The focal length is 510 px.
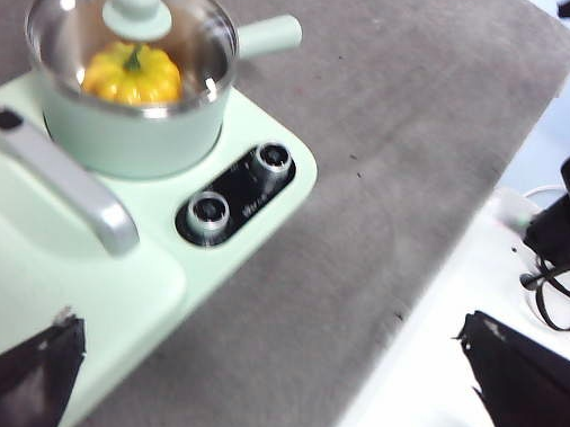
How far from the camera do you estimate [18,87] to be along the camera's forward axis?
44.1 cm

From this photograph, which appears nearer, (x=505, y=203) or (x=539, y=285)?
(x=539, y=285)

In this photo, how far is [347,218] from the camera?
0.53 m

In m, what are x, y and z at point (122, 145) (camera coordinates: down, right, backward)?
(-0.051, -0.122, -0.382)

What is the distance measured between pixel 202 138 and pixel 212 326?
159 mm

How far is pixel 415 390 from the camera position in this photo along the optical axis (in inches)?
17.62

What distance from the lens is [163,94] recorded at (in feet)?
1.38

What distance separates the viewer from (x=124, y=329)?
1.087 ft

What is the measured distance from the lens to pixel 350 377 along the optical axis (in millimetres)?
441

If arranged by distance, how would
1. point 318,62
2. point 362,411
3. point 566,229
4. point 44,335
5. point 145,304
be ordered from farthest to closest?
1. point 318,62
2. point 566,229
3. point 362,411
4. point 145,304
5. point 44,335

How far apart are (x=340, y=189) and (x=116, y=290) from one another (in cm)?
27.7

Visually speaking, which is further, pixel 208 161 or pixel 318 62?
pixel 318 62

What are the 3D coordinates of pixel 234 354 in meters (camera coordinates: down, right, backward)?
(0.117, -0.042, -0.428)

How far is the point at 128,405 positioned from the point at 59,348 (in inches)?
12.24

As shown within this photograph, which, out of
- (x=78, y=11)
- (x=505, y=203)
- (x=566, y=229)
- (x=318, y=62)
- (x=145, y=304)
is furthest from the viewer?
(x=318, y=62)

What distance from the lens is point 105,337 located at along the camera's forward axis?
326mm

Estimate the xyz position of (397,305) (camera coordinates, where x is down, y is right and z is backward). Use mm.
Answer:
(88, 106, -488)

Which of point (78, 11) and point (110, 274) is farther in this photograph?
point (78, 11)

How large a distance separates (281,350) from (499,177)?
13.76 inches

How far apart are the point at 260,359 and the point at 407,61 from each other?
17.76 inches

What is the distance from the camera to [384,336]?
0.47 m

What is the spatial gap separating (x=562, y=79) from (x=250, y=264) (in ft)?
1.85

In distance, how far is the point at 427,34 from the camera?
72.4 centimetres
